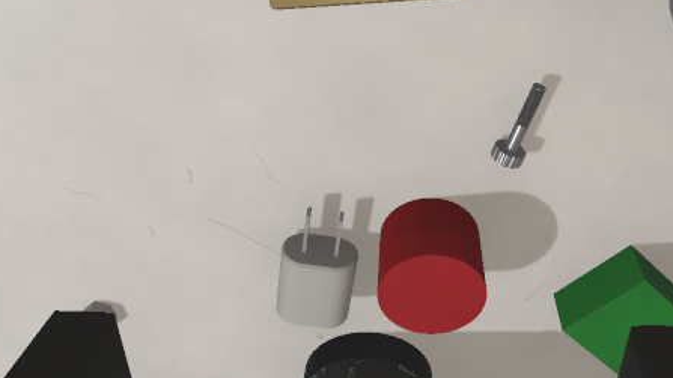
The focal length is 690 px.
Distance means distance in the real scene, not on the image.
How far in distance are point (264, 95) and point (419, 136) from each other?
59 mm

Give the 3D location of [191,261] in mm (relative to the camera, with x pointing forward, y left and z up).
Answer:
(303, 61, -31)

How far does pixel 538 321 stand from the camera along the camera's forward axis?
12.15 inches

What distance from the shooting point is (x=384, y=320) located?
0.316 meters

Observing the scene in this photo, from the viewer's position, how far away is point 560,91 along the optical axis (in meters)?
0.240

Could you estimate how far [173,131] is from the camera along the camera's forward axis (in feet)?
0.868

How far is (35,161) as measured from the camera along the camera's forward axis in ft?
0.913

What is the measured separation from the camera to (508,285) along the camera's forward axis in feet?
0.975

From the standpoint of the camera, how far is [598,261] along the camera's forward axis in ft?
0.935

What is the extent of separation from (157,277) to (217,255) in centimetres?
3.1

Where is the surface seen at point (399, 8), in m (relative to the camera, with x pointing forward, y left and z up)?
(0.227, -0.021, 0.060)

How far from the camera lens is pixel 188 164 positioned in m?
0.273
